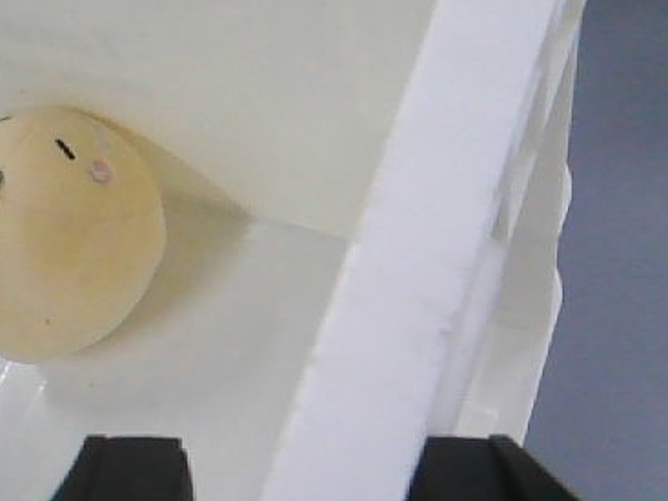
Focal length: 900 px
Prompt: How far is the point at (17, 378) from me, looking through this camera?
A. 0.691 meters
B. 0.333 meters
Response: B

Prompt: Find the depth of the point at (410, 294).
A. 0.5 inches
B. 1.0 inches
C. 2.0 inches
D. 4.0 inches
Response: D

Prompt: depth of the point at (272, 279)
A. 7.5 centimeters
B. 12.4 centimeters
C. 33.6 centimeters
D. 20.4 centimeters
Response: C

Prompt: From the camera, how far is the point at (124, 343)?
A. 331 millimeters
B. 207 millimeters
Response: A

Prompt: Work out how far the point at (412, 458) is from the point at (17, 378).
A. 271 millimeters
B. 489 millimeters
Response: A

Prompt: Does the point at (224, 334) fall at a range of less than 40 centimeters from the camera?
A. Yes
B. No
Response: A

